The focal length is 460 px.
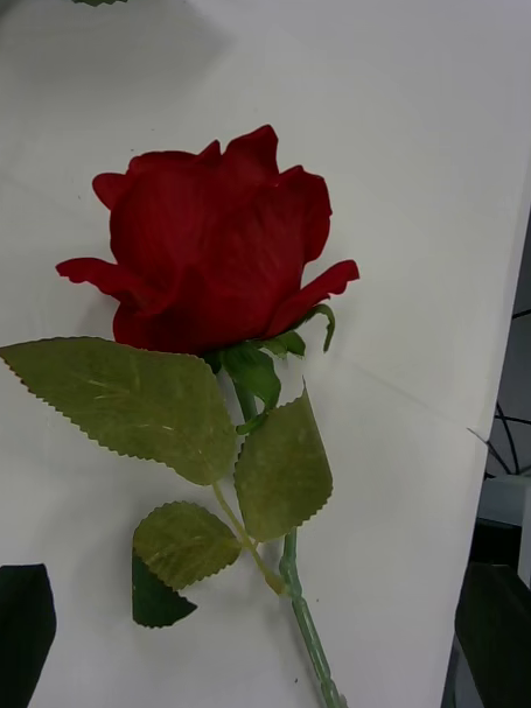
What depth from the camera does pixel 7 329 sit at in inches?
6.12

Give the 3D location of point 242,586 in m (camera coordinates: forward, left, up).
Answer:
(0.164, 0.008, -0.084)

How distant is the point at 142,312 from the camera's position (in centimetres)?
13.1

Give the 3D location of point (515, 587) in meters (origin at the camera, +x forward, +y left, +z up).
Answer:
(0.090, -0.049, -0.046)

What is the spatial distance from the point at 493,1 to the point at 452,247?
21.8 centimetres

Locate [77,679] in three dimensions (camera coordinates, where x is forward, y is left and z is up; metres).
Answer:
(0.139, 0.058, -0.101)

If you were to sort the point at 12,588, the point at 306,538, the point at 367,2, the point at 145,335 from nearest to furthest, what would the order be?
the point at 12,588 < the point at 145,335 < the point at 306,538 < the point at 367,2

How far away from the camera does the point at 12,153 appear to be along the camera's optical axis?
171 millimetres

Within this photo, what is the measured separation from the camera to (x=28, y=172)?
171 mm

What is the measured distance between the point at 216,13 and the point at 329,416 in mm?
207

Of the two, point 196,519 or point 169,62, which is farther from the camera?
point 169,62

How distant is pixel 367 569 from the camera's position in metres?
0.184

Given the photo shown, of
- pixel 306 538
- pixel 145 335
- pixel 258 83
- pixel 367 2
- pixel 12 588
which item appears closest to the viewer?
pixel 12 588

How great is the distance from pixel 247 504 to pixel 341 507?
0.057 metres

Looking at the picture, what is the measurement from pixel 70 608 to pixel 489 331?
8.86 inches

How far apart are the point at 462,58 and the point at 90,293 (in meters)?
0.285

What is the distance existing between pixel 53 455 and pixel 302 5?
0.265 metres

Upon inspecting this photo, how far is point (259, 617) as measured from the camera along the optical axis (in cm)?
16.4

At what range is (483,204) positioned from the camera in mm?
265

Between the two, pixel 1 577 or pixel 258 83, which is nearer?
pixel 1 577

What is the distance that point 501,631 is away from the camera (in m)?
0.088

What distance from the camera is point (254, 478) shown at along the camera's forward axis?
14.2 centimetres

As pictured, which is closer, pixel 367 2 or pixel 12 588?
pixel 12 588
